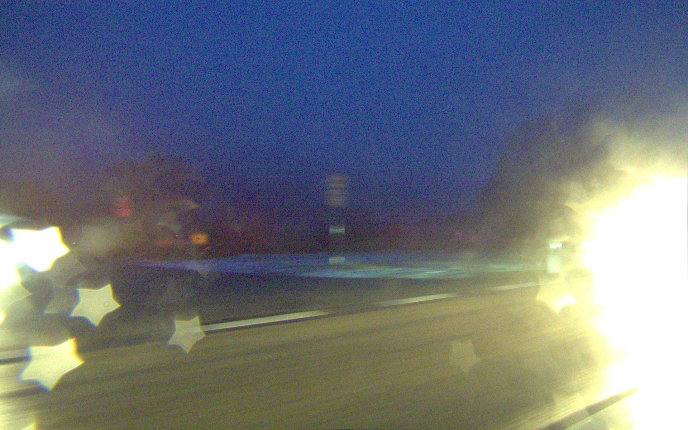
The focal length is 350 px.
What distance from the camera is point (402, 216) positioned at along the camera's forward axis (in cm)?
2697

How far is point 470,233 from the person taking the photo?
88.6ft

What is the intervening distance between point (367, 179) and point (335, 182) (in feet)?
3.60

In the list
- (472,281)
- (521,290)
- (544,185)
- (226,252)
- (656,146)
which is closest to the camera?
(521,290)

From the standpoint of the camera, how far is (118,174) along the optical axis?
2163 cm

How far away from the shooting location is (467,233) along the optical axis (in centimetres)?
2734

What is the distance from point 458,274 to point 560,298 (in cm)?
310

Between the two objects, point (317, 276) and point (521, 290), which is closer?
point (521, 290)

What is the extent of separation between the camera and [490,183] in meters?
60.5

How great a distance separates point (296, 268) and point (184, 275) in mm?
3418

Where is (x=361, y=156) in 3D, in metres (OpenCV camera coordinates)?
(0.49, -2.03, 12.12)

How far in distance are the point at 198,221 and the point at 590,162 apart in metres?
33.9

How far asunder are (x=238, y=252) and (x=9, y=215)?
11.6m

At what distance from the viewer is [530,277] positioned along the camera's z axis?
8.62 meters

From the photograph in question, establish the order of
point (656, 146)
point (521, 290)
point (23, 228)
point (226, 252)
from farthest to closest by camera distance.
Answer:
1. point (656, 146)
2. point (226, 252)
3. point (23, 228)
4. point (521, 290)

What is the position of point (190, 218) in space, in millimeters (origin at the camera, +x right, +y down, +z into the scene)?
(-9285, 67, 20914)

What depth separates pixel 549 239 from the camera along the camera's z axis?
1017 centimetres

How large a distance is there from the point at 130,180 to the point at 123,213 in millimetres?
2003

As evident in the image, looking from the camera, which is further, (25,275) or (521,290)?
(25,275)

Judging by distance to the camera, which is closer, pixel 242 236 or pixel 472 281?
pixel 472 281

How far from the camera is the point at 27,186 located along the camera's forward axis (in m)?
66.7

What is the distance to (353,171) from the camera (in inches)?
482

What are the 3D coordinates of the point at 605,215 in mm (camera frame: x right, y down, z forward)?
(25346, -209, 34588)
